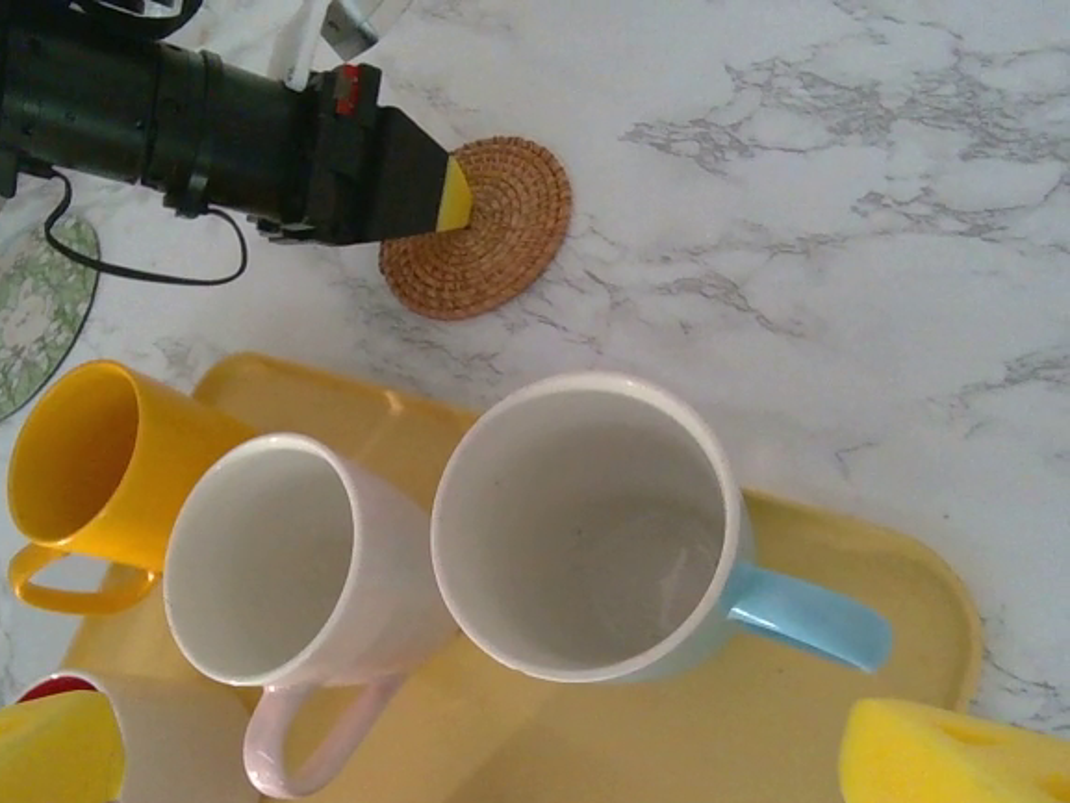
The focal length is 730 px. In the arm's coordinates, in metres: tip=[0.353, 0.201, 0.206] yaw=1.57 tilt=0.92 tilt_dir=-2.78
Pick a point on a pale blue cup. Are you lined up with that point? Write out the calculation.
Pale blue cup: pixel (579, 529)
Where the gripper would land if lowered straight down: (711, 757)
Offset right in the picture ≈ -0.037 m
Offset up in the picture ≈ 0.080 m
Picture right, in the arm's axes = (cos(yaw), sin(yaw)) = (cos(1.57), sin(1.57)) = (0.001, 1.000)
Picture up, in the arm's axes = (-sin(yaw), cos(yaw)) = (-1.000, 0.001)
Move = offset right × picture right + offset up × picture up = -0.037 × (0.001, 1.000) + 0.080 × (-1.000, 0.001) = (-0.080, -0.037) m
Goal = tip + move = (0.353, 0.201) + (-0.080, -0.037) = (0.273, 0.164) m
Length of the move = √((-0.080)² + (-0.037)²) = 0.088 m
Lined up (within 0.02 m)? 0.088 ≥ 0.02, so no
